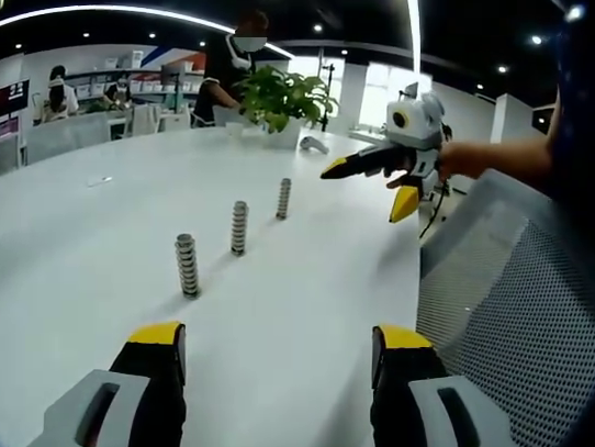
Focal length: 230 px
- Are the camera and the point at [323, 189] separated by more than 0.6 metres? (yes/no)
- no
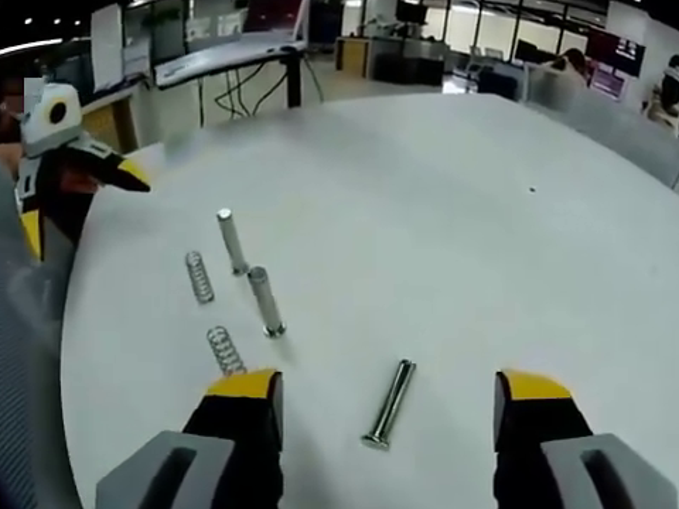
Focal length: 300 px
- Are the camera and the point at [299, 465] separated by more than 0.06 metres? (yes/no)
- yes
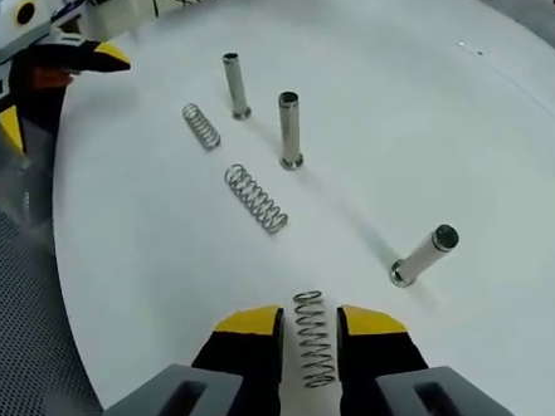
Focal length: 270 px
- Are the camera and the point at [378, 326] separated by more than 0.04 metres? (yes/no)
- yes
